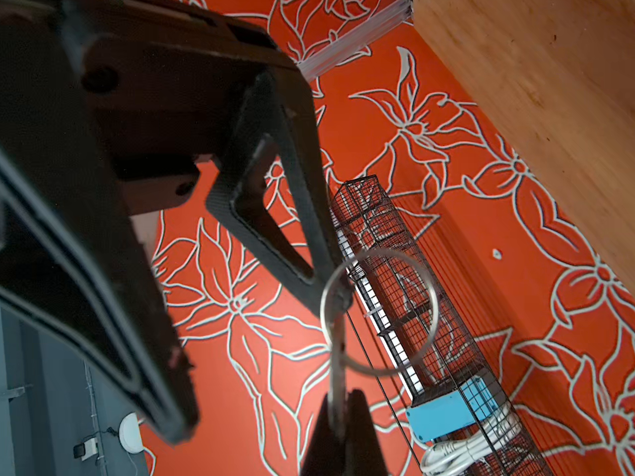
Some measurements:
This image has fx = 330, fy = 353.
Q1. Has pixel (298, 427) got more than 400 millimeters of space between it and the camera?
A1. yep

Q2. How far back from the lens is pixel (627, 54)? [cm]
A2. 31.5

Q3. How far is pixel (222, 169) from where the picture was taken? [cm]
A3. 14.1

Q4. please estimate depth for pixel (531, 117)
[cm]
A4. 52.0

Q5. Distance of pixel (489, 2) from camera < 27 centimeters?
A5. nope

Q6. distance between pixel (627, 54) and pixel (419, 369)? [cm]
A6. 51.7

